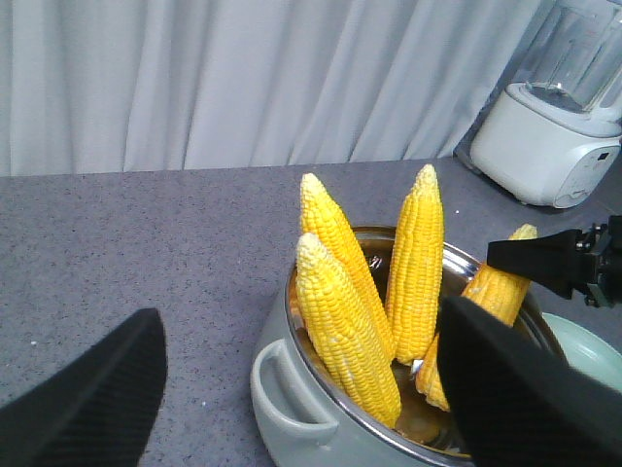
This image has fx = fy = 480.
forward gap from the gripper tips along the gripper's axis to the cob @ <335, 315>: 17 centimetres.
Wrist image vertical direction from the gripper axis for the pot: Down.
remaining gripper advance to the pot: 13 centimetres.
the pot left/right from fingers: Right 1 centimetre.
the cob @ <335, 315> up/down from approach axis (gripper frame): Move 11 centimetres down.
